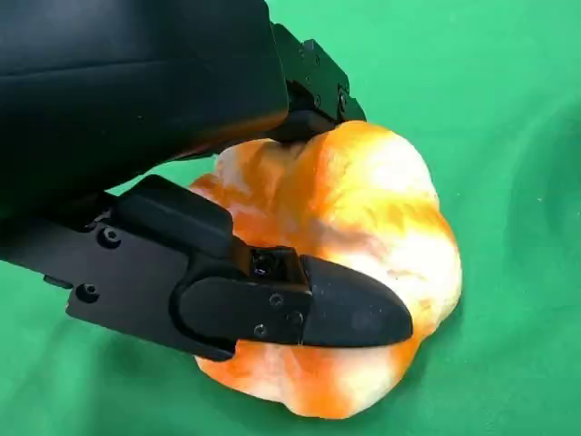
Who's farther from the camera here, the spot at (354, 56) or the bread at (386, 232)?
spot at (354, 56)
